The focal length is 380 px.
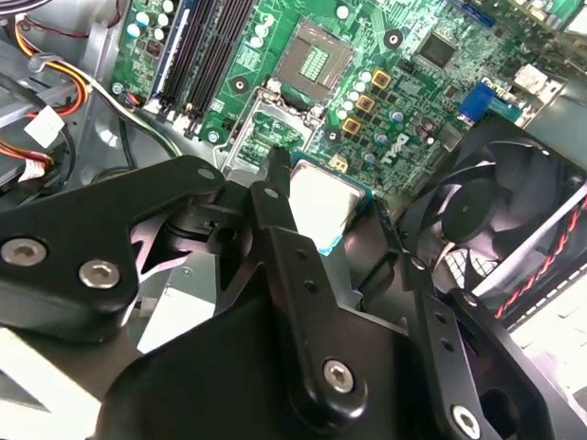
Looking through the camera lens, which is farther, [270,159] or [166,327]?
[166,327]

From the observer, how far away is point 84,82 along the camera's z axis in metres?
0.244

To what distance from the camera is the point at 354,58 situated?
0.248m

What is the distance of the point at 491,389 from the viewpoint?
97mm

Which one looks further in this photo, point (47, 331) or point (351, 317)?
point (351, 317)

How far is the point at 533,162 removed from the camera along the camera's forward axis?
0.172 meters

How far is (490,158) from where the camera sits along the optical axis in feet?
0.698

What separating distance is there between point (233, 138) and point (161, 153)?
0.063 metres

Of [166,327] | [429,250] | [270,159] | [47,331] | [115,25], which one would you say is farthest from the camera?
[115,25]

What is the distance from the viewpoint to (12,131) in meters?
0.240

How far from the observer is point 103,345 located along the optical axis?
65mm

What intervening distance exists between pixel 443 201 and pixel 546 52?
0.333 ft

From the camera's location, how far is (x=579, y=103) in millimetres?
200

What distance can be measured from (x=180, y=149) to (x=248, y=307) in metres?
0.242

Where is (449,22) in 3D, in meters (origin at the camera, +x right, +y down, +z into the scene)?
(0.099, -0.126, 0.236)

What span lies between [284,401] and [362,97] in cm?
22.8

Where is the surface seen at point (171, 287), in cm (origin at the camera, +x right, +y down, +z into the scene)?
(-5.5, 3.1, 17.0)
